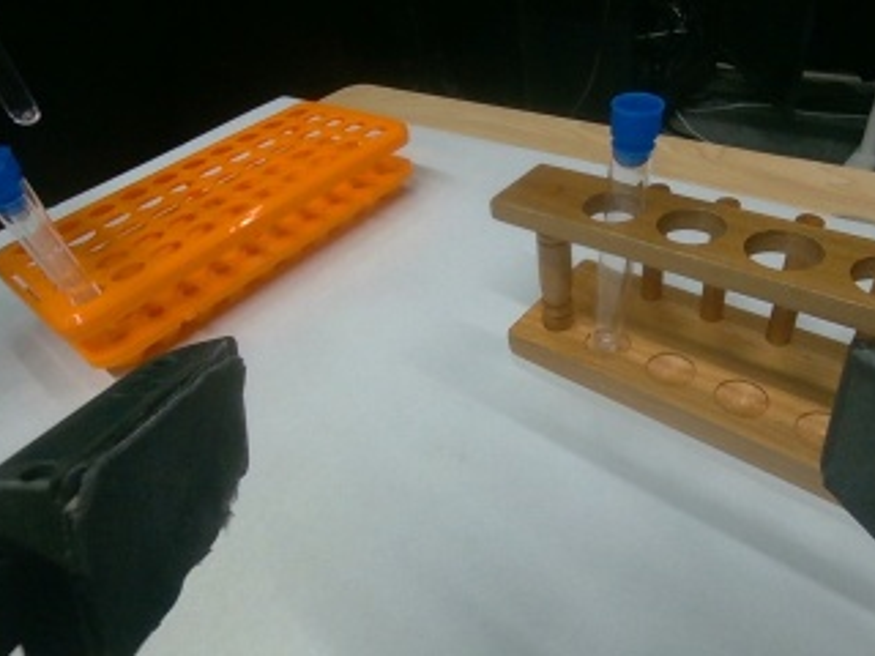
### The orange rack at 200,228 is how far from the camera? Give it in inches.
About 13.4 in

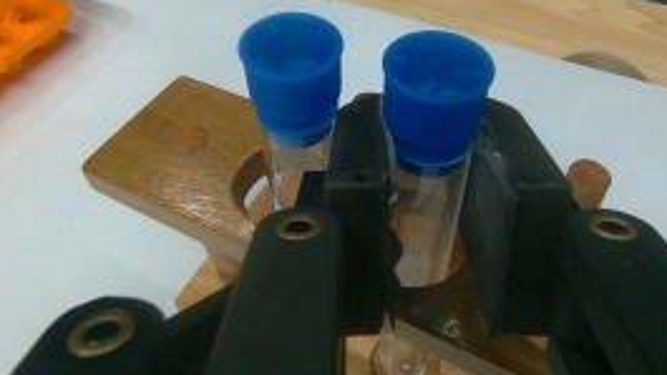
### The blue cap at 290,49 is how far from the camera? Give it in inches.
About 3.0 in

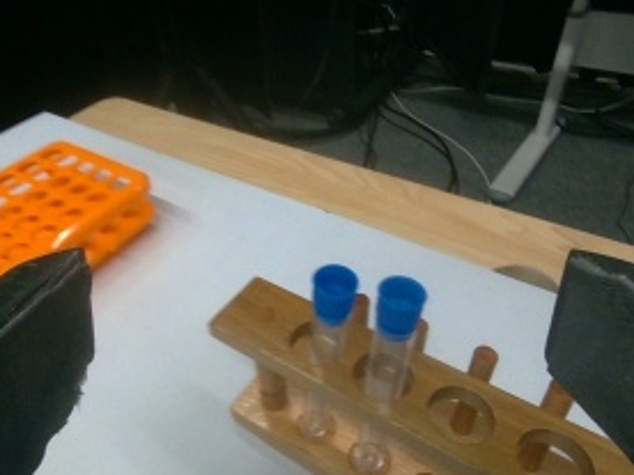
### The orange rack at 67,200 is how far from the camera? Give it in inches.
About 14.5 in

